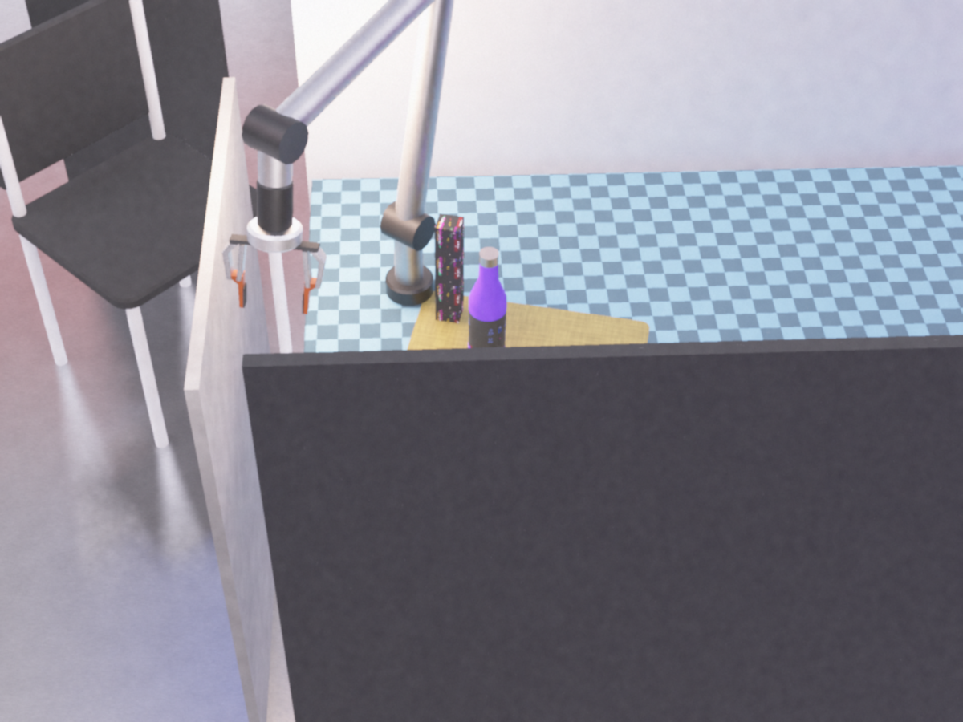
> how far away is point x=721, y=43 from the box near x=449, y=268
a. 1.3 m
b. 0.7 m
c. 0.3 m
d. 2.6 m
b.
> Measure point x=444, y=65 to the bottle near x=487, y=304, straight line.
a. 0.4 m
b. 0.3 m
a.
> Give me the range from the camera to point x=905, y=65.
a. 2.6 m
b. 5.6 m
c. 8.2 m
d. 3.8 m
a.
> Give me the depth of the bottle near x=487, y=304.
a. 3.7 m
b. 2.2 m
b.
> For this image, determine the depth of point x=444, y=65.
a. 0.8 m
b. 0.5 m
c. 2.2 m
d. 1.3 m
c.
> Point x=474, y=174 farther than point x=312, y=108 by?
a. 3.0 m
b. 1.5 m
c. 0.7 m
c.
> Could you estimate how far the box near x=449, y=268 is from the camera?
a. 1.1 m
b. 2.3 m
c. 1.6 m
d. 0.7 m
b.
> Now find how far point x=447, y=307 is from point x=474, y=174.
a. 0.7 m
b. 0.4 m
b.
